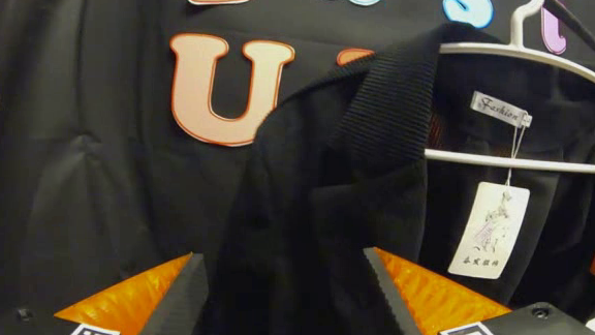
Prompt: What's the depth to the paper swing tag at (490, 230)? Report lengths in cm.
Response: 22.7

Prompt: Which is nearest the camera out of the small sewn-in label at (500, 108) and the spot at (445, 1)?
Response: small sewn-in label at (500, 108)

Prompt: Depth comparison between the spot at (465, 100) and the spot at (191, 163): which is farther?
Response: spot at (191, 163)

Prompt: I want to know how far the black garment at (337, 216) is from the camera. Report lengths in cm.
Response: 23.9

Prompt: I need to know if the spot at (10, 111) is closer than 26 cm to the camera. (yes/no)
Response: No.

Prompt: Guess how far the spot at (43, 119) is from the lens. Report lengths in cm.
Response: 64.3

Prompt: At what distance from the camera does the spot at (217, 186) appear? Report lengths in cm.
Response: 91.5

